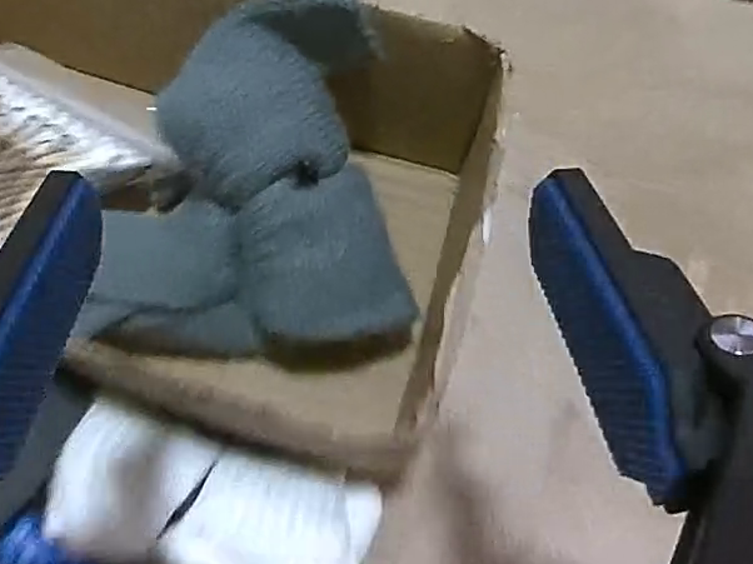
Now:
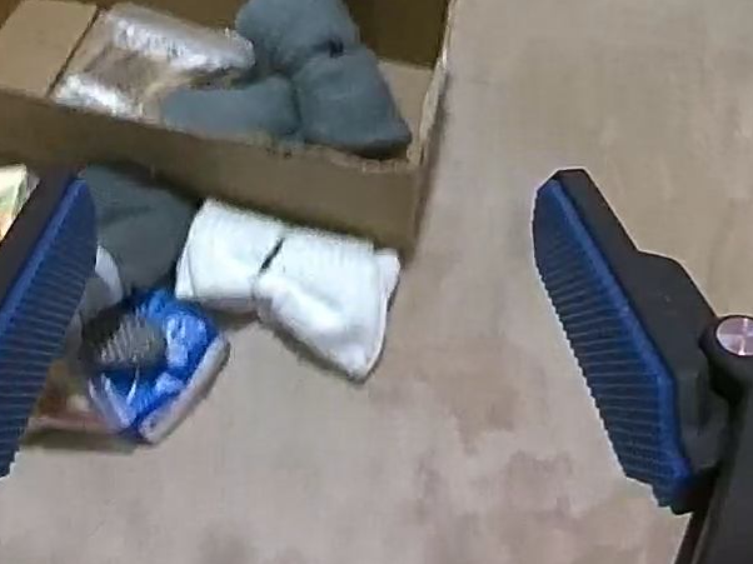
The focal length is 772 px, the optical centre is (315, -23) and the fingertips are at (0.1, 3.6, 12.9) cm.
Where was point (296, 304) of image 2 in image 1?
out of view
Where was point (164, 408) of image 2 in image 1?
out of view
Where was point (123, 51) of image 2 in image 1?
out of view
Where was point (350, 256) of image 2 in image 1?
[308, 511]
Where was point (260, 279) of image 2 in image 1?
[166, 540]
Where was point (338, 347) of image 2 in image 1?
out of view
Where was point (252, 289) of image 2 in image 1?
[151, 552]
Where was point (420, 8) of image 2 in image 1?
[446, 92]
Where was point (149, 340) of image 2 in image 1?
out of view
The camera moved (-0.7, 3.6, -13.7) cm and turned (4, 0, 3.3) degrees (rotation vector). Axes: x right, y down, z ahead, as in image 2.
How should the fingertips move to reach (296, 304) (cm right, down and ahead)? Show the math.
Match in image 1: out of view, so can't triangulate
Estimated depth ≈ 27.1 cm
Right of the camera ≈ -0.7 cm
Down from the camera ≈ 12.3 cm
Offset = (right, down, depth) − fingertips = (-0.7, 12.3, 27.1) − (0.1, 3.6, 12.9) = (-0.8, 8.7, 14.2) cm
Between the fingers? no
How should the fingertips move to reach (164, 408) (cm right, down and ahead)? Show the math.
Match in image 1: out of view, so can't triangulate
Estimated depth ≈ 25.5 cm
Right of the camera ≈ -5.7 cm
Down from the camera ≈ 16.3 cm
Offset = (right, down, depth) − fingertips = (-5.7, 16.3, 25.5) − (0.1, 3.6, 12.9) = (-5.8, 12.7, 12.6) cm
Between the fingers? no
